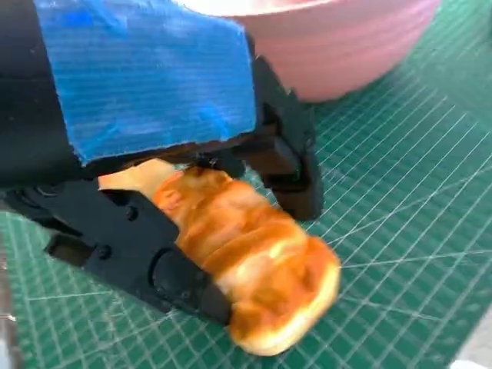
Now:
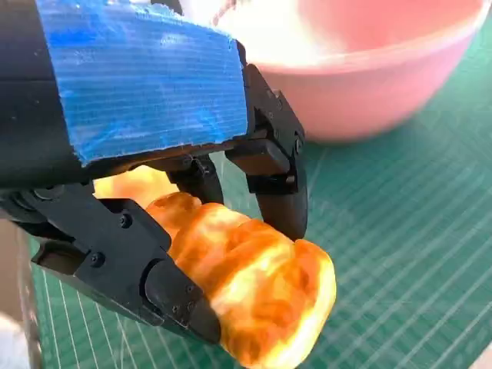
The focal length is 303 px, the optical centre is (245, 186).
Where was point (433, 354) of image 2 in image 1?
[446, 305]
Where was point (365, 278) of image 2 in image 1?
[368, 237]
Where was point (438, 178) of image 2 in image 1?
[432, 127]
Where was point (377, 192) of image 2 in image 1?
[371, 148]
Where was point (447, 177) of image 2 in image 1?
[441, 125]
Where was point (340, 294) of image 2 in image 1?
[343, 255]
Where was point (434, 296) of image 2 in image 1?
[441, 246]
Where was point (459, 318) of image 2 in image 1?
[469, 265]
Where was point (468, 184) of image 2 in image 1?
[463, 130]
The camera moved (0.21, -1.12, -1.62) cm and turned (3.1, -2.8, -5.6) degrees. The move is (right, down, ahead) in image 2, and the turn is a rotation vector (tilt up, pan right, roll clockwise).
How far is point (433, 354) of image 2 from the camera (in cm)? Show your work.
Same point in image 1: (446, 305)
Lens distortion: small
Corrected for the turn = (446, 305) rotated by (-3.1, 2.8, 5.6) degrees = (459, 350)
Shift in x = 459 - 433 = 26 px
Pixels from centre = 459 - 245 = 214 px
Depth = (focal length * move right - pixels from centre * move ahead) / shift = (303 * 0.21 - 214 * (-1.62)) / 26 = (63.63 - (-346.68)) / 26 = 410.31 / 26 = 15.8 cm
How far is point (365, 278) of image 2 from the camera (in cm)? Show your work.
Same point in image 1: (368, 237)
Lens distortion: small
Corrected for the turn = (368, 237) rotated by (-3.1, 2.8, 5.6) degrees = (381, 268)
Shift in x = 381 - 365 = 16 px
Pixels from centre = 381 - 245 = 136 px
Depth = (focal length * move right - pixels from centre * move ahead) / shift = (303 * 0.21 - 136 * (-1.62)) / 16 = (63.63 - (-220.32)) / 16 = 283.95 / 16 = 17.7 cm
